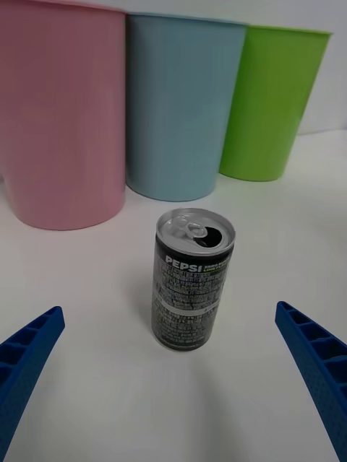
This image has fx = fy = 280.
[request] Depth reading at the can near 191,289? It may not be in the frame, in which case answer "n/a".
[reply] 18.3 centimetres
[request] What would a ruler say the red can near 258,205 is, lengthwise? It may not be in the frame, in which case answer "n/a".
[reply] n/a
